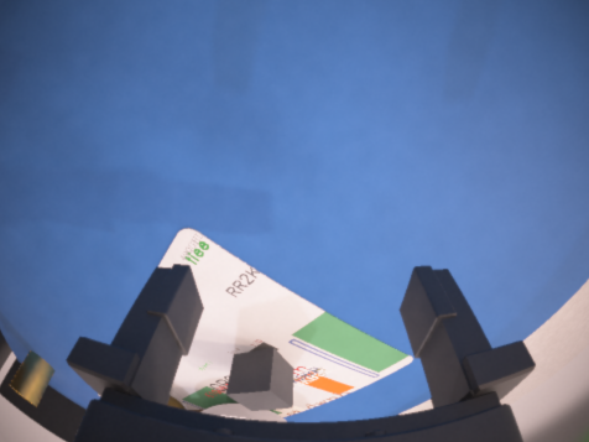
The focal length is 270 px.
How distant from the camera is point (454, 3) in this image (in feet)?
0.254

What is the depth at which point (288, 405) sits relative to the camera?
17.6cm

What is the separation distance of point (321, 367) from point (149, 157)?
8.27 inches

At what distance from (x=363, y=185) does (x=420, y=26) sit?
83 millimetres

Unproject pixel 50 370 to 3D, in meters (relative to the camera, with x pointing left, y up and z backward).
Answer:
(0.517, -0.317, -0.324)

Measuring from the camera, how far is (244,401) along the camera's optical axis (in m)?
0.176

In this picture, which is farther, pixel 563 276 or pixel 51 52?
pixel 563 276

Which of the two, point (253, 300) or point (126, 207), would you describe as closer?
point (126, 207)

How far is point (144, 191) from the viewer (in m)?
0.131

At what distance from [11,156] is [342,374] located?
1.125ft

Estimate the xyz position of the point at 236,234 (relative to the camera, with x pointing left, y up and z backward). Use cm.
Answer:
(3.2, -0.7, -14.3)

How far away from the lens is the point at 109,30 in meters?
0.086

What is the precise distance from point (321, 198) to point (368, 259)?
4.8 centimetres

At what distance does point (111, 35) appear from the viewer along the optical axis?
0.088m

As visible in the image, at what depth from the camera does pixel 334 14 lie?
0.087m

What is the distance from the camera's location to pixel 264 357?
0.623ft

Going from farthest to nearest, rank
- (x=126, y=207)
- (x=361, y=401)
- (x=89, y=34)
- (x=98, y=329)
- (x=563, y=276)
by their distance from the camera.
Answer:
(x=361, y=401) > (x=98, y=329) > (x=563, y=276) > (x=126, y=207) > (x=89, y=34)
